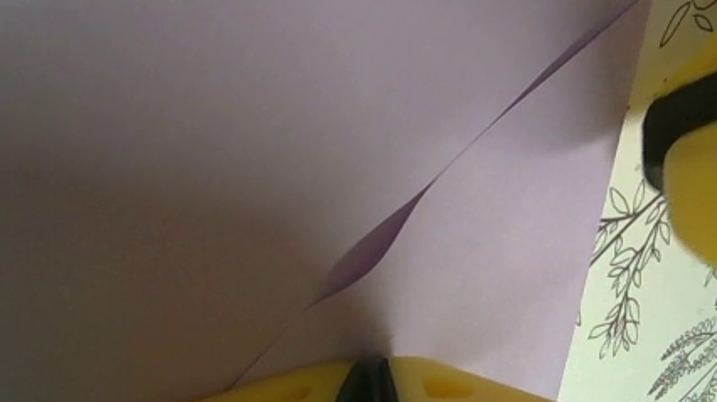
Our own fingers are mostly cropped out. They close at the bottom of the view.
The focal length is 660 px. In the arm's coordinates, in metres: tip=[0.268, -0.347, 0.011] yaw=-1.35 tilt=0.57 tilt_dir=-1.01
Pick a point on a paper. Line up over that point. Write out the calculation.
Paper: pixel (172, 7)
Where the gripper would land: (368, 383)
Error right in the picture ≈ -0.024 m
Error up in the picture ≈ 0.054 m
Picture right, in the arm's axes = (cos(yaw), sin(yaw)) = (cos(-1.35), sin(-1.35)) = (0.219, -0.976)
Picture up, in the arm's axes = (-sin(yaw), cos(yaw)) = (0.976, 0.219)
Move = error right × picture right + error up × picture up = -0.024 × (0.219, -0.976) + 0.054 × (0.976, 0.219) = (0.047, 0.035) m
Target = tip + move = (0.268, -0.347) + (0.047, 0.035) = (0.315, -0.312) m
Length of the move = √(0.047² + 0.035²) = 0.059 m
Lined up already (within 0.02 m)? 0.059 ≥ 0.02, so no
